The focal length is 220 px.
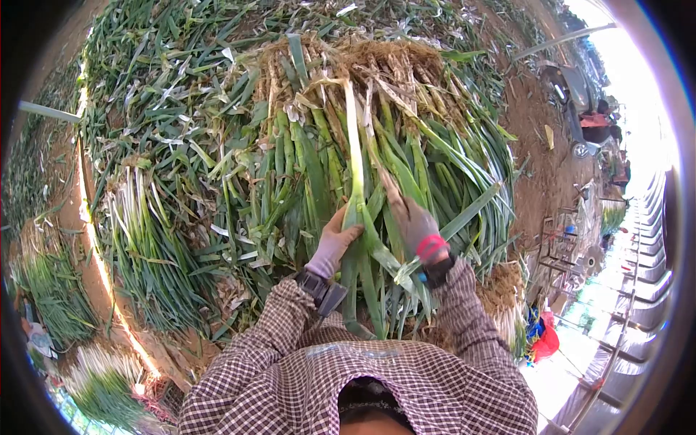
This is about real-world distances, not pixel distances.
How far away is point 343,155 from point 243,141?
1.549ft

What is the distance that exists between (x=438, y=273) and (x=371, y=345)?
179mm

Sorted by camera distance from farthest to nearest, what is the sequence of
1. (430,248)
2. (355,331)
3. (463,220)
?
1. (463,220)
2. (355,331)
3. (430,248)

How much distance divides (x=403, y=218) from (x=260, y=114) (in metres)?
0.61

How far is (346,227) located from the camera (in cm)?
45.8

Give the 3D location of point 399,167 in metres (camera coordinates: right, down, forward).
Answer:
(0.154, -0.135, 0.560)

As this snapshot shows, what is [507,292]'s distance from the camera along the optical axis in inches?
47.33

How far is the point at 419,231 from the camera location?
423 millimetres

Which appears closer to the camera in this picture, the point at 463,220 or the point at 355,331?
the point at 355,331

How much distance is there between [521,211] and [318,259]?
2.01m

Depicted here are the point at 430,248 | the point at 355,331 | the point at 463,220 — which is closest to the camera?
the point at 430,248

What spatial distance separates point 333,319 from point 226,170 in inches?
31.56

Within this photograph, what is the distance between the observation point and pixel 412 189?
546mm

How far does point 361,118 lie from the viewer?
1.939 ft

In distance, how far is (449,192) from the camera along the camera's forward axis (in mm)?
645

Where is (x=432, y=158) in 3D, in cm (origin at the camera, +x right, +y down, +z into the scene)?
(27.7, -18.4, 61.4)

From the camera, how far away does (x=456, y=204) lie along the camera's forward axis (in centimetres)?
64.1

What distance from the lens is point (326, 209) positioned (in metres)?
0.60

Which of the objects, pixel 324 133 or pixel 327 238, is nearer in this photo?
pixel 327 238

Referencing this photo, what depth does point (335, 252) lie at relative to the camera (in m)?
0.42

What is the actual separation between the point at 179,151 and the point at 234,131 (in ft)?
1.12

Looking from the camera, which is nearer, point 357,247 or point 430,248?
point 430,248

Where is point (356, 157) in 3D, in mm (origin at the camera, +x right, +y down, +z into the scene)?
(35, -140, 491)
